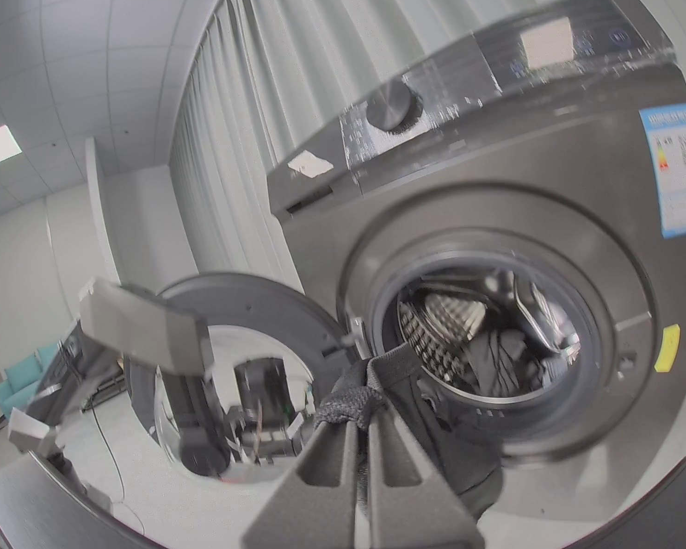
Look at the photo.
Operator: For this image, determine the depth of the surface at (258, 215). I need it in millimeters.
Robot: ~1594 mm
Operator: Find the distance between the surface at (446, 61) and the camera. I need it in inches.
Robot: ~7 in
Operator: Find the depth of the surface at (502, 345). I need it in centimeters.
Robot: ~38 cm
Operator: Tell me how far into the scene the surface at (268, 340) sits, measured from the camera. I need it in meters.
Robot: ~0.37 m
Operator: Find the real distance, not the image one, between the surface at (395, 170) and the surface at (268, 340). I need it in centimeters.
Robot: ~31 cm
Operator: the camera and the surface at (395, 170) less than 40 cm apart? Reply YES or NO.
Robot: YES
